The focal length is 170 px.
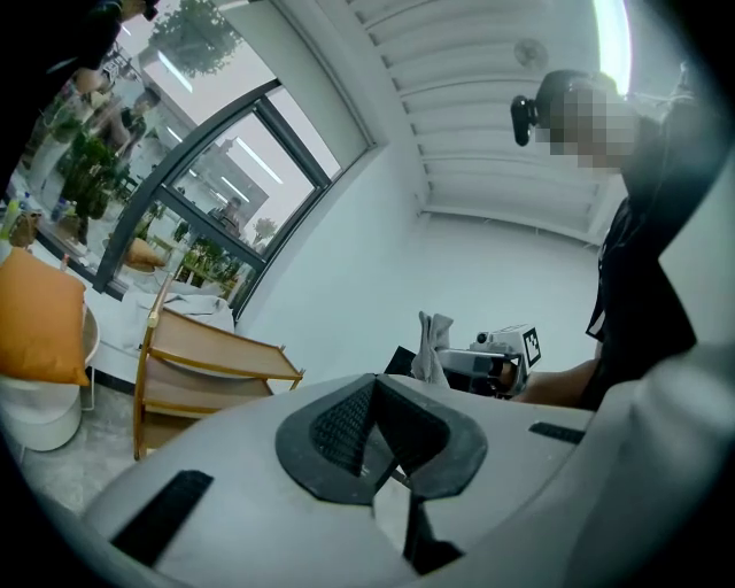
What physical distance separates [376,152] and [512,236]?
1.599 metres

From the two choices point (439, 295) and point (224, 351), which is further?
point (439, 295)

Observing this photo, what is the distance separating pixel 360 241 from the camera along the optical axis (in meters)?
1.416

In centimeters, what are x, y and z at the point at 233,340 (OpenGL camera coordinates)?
(-61.5, -21.9, -64.6)

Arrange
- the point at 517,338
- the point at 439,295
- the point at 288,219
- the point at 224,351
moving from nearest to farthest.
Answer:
the point at 517,338 → the point at 224,351 → the point at 288,219 → the point at 439,295

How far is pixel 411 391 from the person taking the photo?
0.286ft

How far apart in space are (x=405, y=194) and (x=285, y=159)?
1233 mm

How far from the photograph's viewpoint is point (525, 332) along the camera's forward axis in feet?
0.641

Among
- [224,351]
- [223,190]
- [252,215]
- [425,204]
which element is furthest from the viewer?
[425,204]

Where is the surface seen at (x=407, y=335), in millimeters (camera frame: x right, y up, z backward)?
(327, -399, -1521)

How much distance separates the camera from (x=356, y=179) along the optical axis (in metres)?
1.187

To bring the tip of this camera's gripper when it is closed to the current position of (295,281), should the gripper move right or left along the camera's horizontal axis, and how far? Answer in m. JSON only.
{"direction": "left", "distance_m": 0.492}

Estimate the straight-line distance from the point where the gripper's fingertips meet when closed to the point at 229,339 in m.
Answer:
0.828

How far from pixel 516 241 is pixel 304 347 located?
2220mm

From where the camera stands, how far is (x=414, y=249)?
1904 millimetres

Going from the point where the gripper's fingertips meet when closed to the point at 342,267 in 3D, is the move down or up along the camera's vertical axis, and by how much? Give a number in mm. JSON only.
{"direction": "up", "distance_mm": 250}

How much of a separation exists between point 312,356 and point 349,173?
154.8cm

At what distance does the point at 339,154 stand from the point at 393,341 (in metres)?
1.699

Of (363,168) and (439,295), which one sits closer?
(363,168)

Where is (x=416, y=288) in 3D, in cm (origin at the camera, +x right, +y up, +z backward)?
(45.2, 3.1, -169.4)

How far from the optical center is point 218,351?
497 millimetres

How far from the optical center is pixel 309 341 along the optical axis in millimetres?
1280

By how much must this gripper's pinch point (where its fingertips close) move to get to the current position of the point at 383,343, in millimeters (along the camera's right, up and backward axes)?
(106, -437, -1476)

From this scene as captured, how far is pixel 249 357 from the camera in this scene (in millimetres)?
617

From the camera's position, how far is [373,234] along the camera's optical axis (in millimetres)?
1522

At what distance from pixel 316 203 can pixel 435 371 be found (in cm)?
140.8
